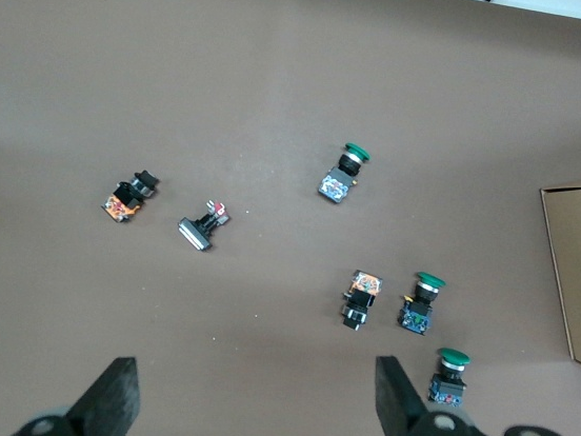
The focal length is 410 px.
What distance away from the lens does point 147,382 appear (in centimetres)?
56.7

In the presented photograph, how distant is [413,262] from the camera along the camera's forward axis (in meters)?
0.569

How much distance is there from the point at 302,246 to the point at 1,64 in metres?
0.505

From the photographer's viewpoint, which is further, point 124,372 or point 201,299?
point 201,299

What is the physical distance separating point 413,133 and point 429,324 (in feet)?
0.880

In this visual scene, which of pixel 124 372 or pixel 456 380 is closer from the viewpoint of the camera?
pixel 124 372

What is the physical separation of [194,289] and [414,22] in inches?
19.12

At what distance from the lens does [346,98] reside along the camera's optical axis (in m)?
0.573

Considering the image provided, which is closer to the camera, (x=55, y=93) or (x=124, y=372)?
(x=124, y=372)

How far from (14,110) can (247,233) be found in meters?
0.380

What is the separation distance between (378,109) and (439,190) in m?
0.142

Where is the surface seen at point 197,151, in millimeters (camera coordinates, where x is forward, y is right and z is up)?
(572, -131, 94)

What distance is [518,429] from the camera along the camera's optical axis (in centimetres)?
10.2

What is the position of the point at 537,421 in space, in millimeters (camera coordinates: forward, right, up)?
(564, 344, -284)

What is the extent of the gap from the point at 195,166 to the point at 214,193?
4.6 cm

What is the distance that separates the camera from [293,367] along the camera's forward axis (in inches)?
22.30

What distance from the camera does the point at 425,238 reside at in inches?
22.42

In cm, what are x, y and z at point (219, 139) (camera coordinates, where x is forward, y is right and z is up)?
(57.2, -10.0, 11.0)

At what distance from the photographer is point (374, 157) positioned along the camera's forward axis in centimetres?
57.2

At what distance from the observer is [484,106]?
1.879ft

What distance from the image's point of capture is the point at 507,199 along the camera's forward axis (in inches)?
22.46
